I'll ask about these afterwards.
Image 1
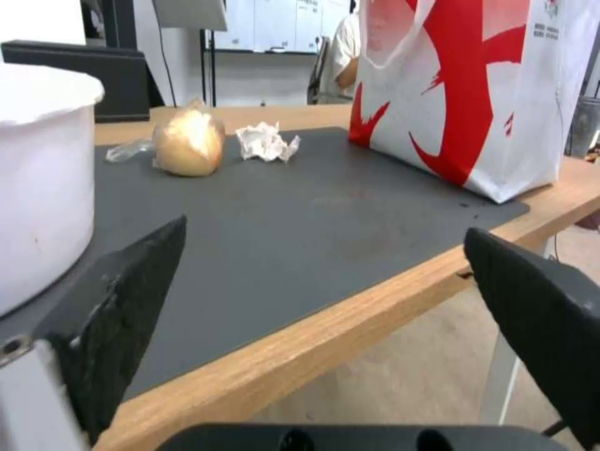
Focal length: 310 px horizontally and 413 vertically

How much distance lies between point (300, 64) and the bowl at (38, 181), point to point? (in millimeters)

Somewhere around 3392 millimeters.

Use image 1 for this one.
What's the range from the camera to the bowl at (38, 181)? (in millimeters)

174 millimeters.

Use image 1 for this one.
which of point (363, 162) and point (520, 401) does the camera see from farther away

Point (520, 401) is the farther one.

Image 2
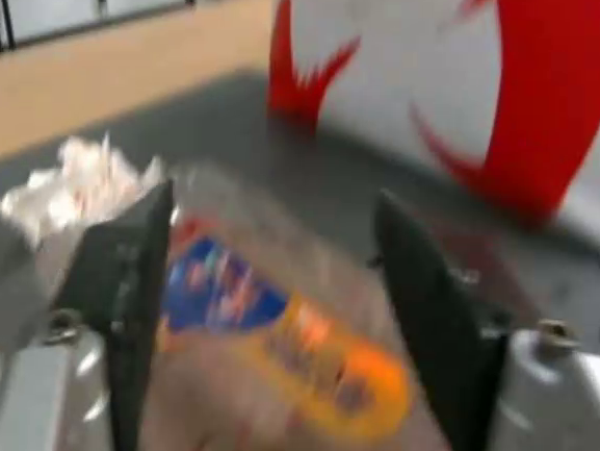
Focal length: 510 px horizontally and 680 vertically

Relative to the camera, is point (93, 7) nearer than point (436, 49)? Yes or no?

no

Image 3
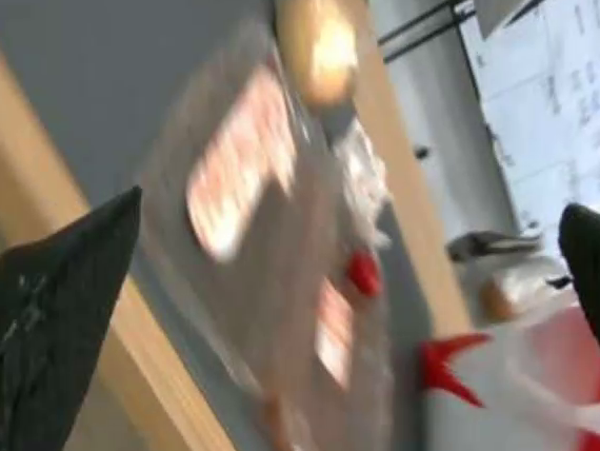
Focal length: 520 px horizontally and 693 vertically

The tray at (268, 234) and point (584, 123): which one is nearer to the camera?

I'd say the tray at (268, 234).

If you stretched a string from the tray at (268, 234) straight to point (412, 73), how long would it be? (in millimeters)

approx 2870 millimeters

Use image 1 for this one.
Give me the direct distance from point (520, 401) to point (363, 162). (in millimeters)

It's about 1176 millimeters.

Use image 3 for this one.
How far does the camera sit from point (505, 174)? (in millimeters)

Maybe 3019 millimeters.

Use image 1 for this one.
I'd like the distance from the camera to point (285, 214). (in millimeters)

The depth is 324 millimeters.

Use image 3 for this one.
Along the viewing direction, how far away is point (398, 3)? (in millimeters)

Roughly 2841 millimeters from the viewpoint.

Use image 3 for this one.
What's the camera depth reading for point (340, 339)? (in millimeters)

Maybe 384 millimeters.

